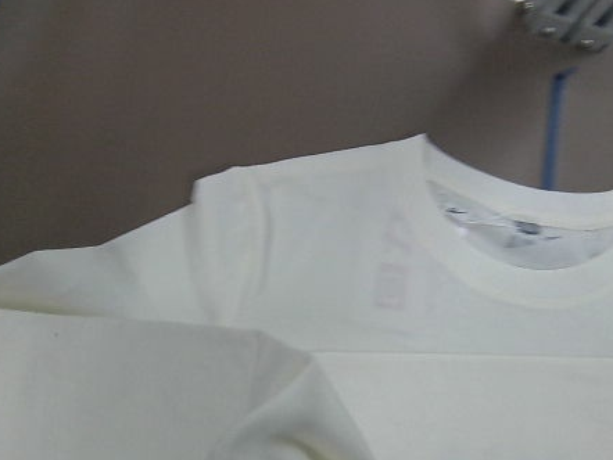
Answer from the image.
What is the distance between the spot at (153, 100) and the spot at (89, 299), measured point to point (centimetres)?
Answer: They're about 14.5 centimetres apart.
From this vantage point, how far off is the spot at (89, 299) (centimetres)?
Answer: Its depth is about 35.7 centimetres.
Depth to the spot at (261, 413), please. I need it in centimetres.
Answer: 19.2 centimetres, roughly.
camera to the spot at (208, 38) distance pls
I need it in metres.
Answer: Somewhere near 0.458 metres.
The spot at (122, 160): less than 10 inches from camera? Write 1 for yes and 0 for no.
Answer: 0
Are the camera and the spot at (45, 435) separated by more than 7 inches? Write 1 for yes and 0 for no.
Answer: 1
